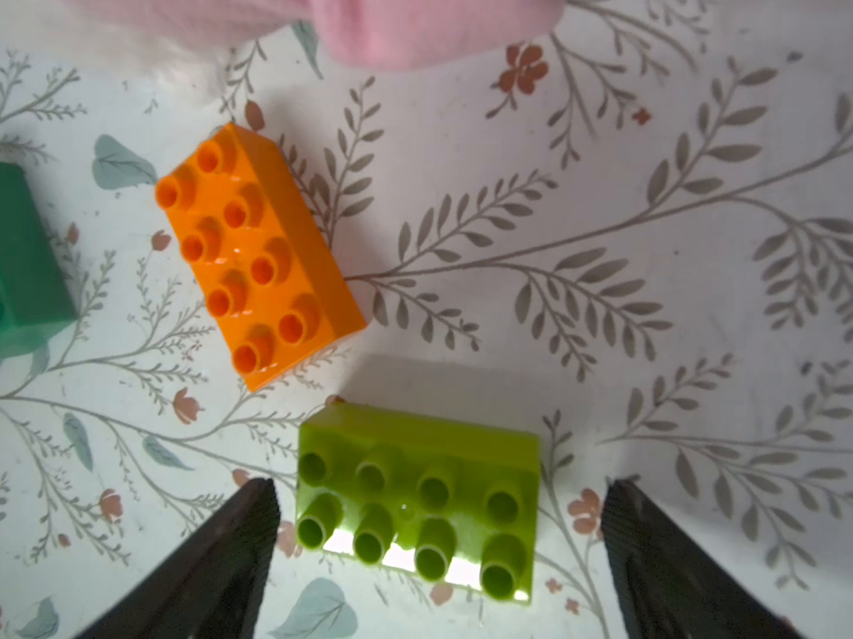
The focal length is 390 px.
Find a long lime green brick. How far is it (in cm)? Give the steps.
Position in the image: (416, 491)
Opposite edges: (298, 479), (536, 520)
Apparent size = √((536 - 298)² + (520 - 479)²) = 242 px
Real size ≈ 6.2 cm
Distance = focal length · real size / apparent size = 390 · 6.2 / 242 = 10.0 cm
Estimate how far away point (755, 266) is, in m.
0.097
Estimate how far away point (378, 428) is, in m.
0.109
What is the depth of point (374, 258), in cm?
12.2
